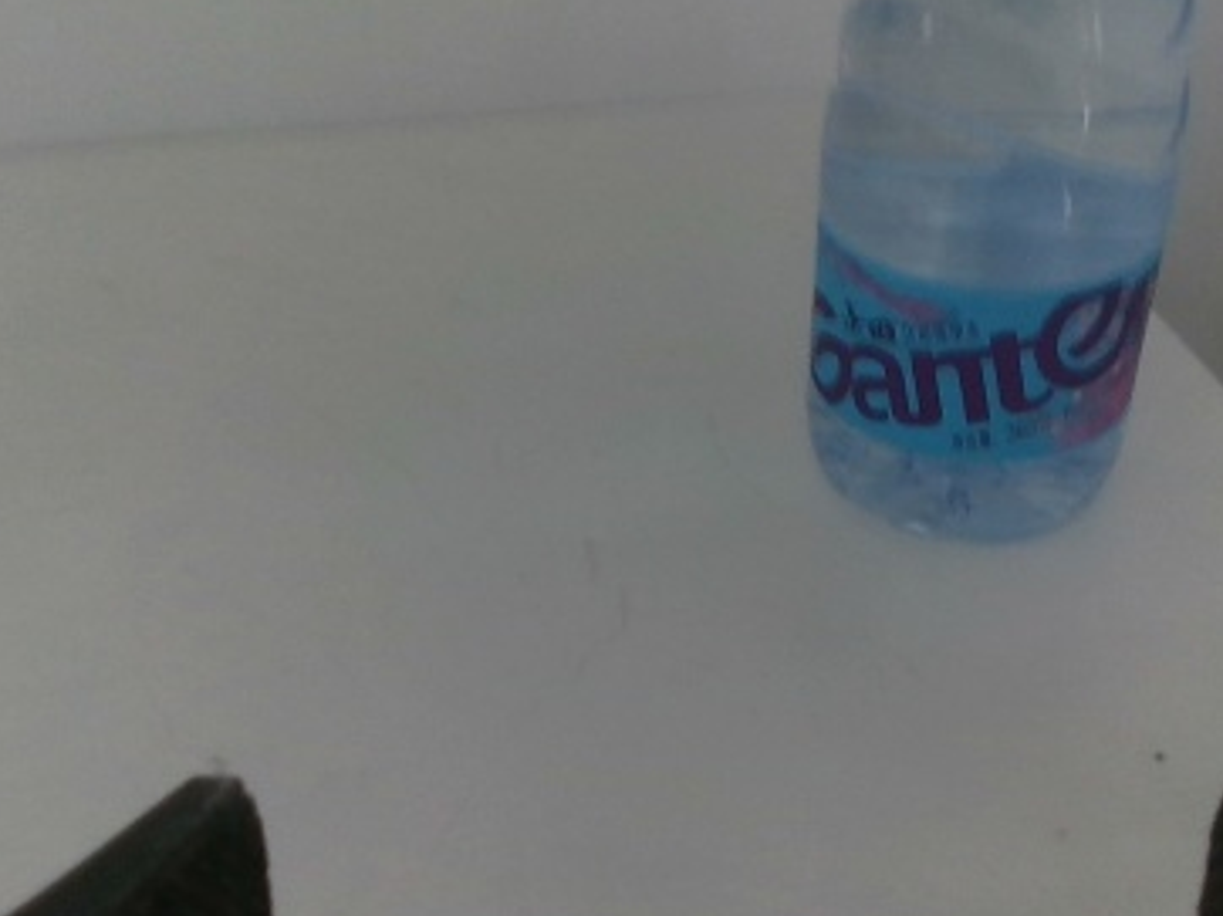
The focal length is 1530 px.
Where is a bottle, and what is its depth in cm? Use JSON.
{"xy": [1011, 76], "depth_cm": 25.2}
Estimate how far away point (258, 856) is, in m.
0.116
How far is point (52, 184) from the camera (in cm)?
44.8
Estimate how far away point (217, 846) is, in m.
0.105
